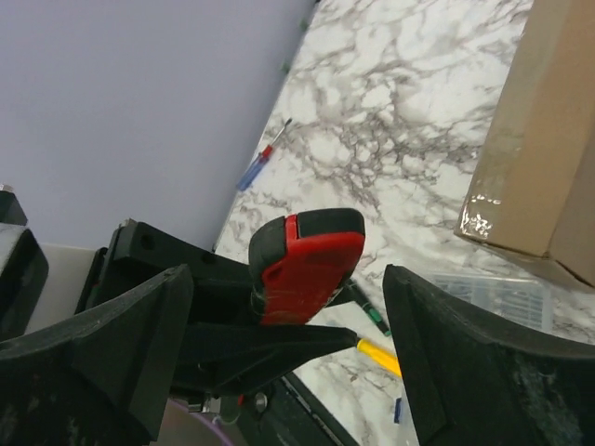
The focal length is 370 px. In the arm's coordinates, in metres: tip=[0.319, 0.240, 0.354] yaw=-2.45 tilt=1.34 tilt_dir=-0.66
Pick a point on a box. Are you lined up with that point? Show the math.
Box: pixel (527, 209)
Spot straight below the gripper: (286, 273)
Error right in the image ~ 0.066 m
Error up in the image ~ 0.057 m
Image right, in the arm's axes = (cos(yaw), sin(yaw)) = (cos(-2.45), sin(-2.45)) = (-0.770, -0.638)
Image up, in the arm's axes = (-sin(yaw), cos(yaw)) = (0.638, -0.770)
Move = error right * image right + error up * image up = 0.066 * (-0.770, -0.638) + 0.057 * (0.638, -0.770) = (-0.014, -0.086) m
Goal = tip + move = (0.319, 0.240) + (-0.014, -0.086) = (0.305, 0.154) m
Length of the move = sqrt((-0.014)**2 + (-0.086)**2) = 0.087 m
Lined up (within 0.02 m)? 0.087 >= 0.02, so no
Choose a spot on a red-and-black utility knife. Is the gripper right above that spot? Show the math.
Red-and-black utility knife: pixel (304, 255)
Spot straight below the gripper: (286, 273)
Error right in the image ~ 0.025 m
Error up in the image ~ -0.001 m
Image right, in the arm's axes = (cos(yaw), sin(yaw)) = (cos(-2.45), sin(-2.45)) = (-0.770, -0.638)
Image up, in the arm's axes = (-sin(yaw), cos(yaw)) = (0.638, -0.770)
Move = error right * image right + error up * image up = 0.025 * (-0.770, -0.638) + (-0.001) * (0.638, -0.770) = (-0.020, -0.015) m
Goal = tip + move = (0.319, 0.240) + (-0.020, -0.015) = (0.299, 0.225) m
Length of the move = sqrt((-0.020)**2 + (-0.015)**2) = 0.025 m
Lined up (within 0.02 m)? 0.025 >= 0.02, so no
